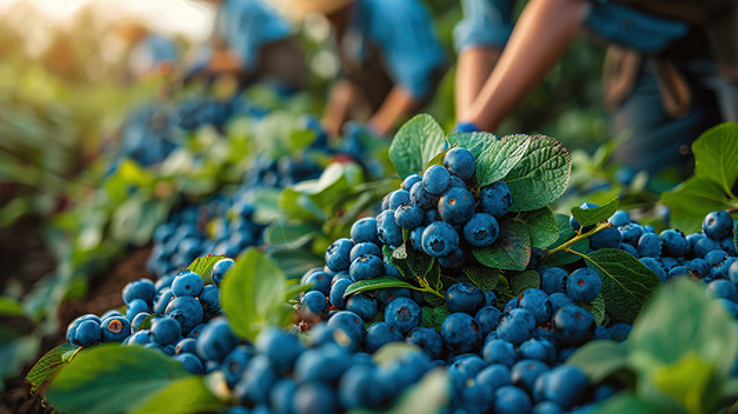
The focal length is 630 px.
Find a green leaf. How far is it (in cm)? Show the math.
Position in the image: (254, 294)
Opposite edges: (250, 338), (257, 250)
Apparent span = sqrt((257 - 250)^2 + (338 - 250)^2) = 88 px
Actual span: about 3.6 cm
Distance from the camera = focal length * actual span / apparent span = 630 * 3.6 / 88 = 25.8 cm
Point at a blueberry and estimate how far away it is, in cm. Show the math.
Position in the image: (279, 348)
Opposite edges: (260, 333), (294, 362)
Apparent span = sqrt((294 - 260)^2 + (362 - 333)^2) = 45 px
Actual span: about 1.6 cm
Distance from the camera = focal length * actual span / apparent span = 630 * 1.6 / 45 = 22.4 cm
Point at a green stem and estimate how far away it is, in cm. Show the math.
Position in the image: (580, 238)
Opposite edges: (548, 254), (610, 224)
Apparent span = sqrt((610 - 548)^2 + (254 - 224)^2) = 69 px
Actual span: about 3.4 cm
Distance from the camera = focal length * actual span / apparent span = 630 * 3.4 / 69 = 31.0 cm
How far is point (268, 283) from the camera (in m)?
0.26
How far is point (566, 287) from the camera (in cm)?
29.7
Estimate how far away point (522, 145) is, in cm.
31.0
